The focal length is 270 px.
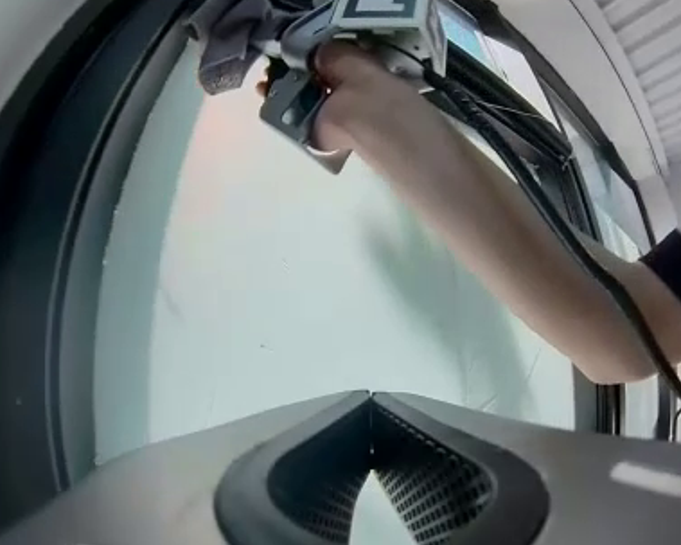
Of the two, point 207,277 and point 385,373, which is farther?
point 385,373

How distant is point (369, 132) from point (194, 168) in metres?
0.19

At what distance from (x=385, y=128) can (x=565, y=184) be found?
2.126 feet

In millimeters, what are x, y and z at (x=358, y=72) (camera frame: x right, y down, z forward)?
(10, -137, 159)

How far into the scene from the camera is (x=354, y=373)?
10.99 inches

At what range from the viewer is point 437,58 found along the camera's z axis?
158mm

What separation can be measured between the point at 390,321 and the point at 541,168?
0.62 meters

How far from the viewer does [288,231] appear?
283 millimetres

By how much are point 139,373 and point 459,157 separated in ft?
0.97

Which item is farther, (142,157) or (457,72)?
(457,72)

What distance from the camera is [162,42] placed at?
0.21m

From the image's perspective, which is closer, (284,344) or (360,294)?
(284,344)

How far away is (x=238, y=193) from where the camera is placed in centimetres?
26.8

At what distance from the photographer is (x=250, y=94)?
29.5 centimetres

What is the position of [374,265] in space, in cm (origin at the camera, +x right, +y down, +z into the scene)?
(4.0, -0.8, 32.0)

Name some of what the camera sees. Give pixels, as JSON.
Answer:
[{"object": "glass", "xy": [272, 286]}]

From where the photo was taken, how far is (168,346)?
21.4 cm

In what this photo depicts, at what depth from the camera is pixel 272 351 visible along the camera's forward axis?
0.25m
